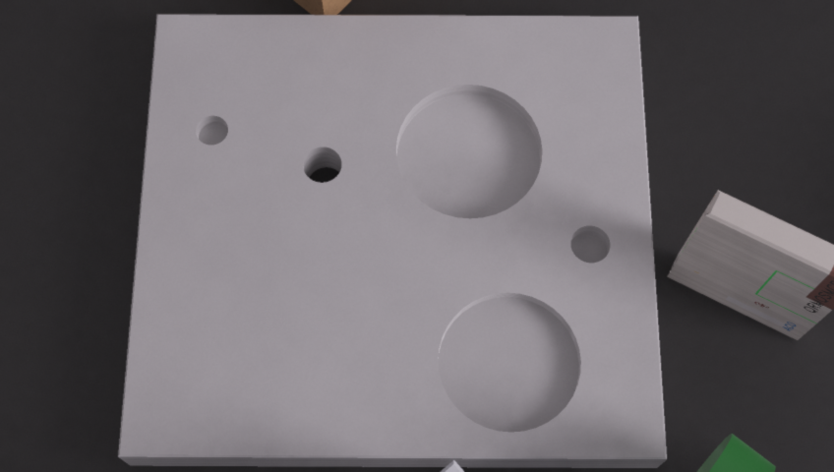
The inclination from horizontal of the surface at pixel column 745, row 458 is 38°.
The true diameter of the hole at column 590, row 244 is 1.1cm.
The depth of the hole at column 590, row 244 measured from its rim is 0.6cm.
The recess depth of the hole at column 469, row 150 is 0.7cm.
